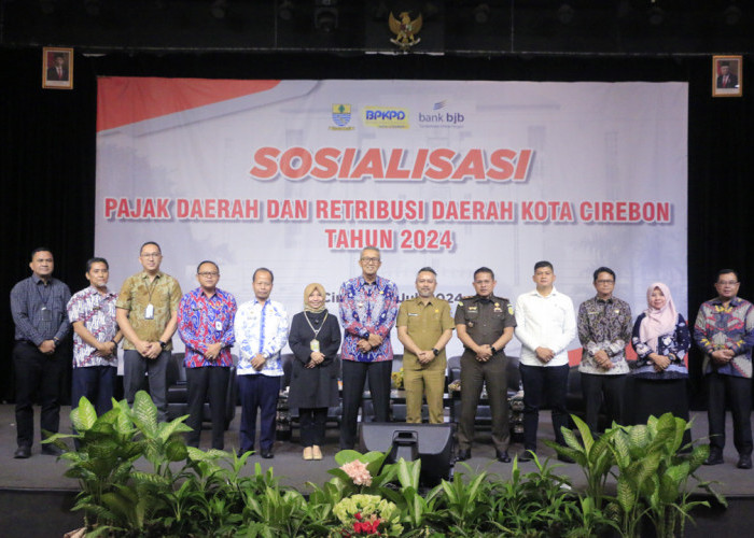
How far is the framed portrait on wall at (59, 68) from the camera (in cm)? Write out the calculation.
Edge pixels: (57, 47), (57, 89)
Actual span ≈ 35.5 cm
Span in pixels = 89 − 47 = 42 px
Focal length ≈ 780 px
Distance from the camera = focal length × actual span ÷ span in pixels = 780 × 35.5 ÷ 42 = 659.3 cm
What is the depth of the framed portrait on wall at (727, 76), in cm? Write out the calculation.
Edge pixels: (727, 55), (727, 97)
Actual span ≈ 35.0 cm
Span in pixels = 97 − 55 = 42 px
Distance from the camera = focal length × actual span ÷ span in pixels = 780 × 35.0 ÷ 42 = 650.0 cm
